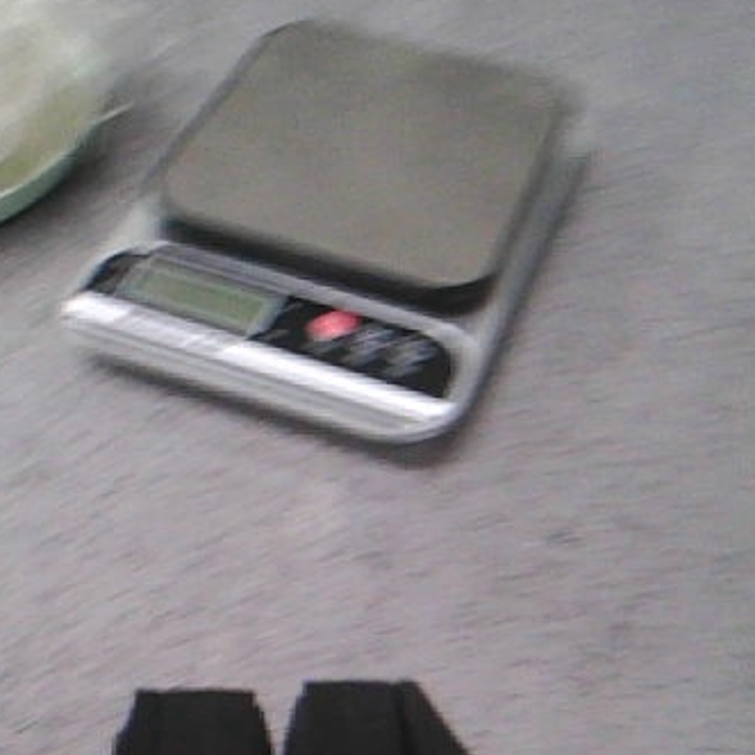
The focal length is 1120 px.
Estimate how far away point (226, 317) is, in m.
0.396
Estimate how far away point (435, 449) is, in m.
0.387
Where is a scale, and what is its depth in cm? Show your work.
Location: (321, 260)
Endpoints: (161, 164), (527, 280)
Size in pixels = sqrt((527 - 161)^2 + (280 - 164)^2) = 384 px
True size ≈ 14.6 cm
Distance from the camera = focal length * true size / size in pixels = 1120 * 14.6 / 384 = 42.6 cm
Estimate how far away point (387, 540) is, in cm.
36.1
